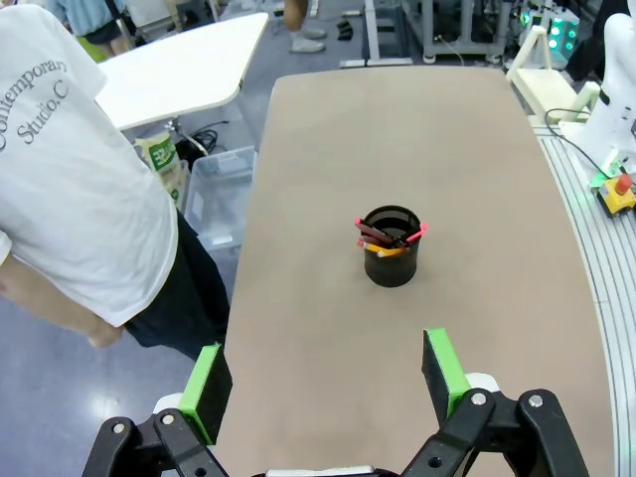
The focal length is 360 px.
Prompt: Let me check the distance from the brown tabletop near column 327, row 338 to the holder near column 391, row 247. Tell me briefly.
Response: Around 16.3 cm, point to point.

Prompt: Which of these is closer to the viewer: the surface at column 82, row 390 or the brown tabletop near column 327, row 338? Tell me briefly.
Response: The brown tabletop near column 327, row 338, it seems.

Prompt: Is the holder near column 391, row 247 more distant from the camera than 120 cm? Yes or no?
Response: No

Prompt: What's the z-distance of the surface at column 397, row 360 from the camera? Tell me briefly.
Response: Around 48.2 cm.

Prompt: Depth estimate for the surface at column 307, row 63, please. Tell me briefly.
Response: It's 262.8 cm away.

